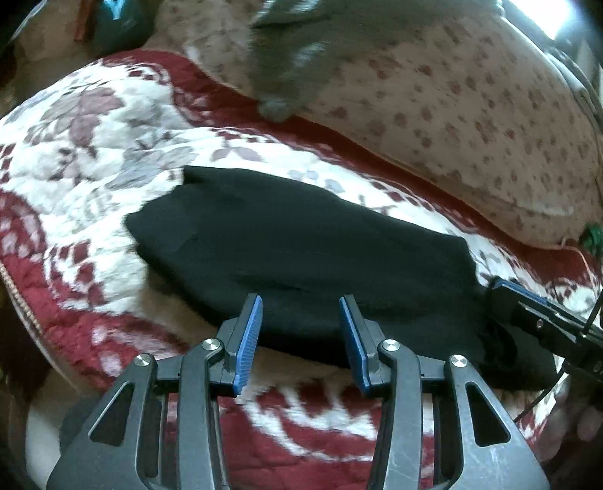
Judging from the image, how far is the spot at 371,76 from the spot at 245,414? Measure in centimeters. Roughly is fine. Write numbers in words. fifty-two centimetres
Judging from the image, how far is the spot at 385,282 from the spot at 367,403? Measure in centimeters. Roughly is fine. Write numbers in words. ten centimetres
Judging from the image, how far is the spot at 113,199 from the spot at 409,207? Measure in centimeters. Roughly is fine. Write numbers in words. thirty-eight centimetres
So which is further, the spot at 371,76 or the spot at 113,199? the spot at 371,76
